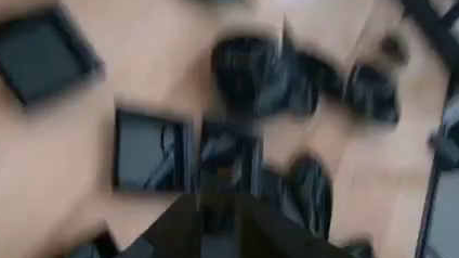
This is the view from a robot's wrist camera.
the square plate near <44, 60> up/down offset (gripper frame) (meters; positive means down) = -0.03
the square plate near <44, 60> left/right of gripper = left
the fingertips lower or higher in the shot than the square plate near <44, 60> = lower
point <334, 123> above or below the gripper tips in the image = above
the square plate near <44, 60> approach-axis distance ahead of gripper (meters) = 0.14
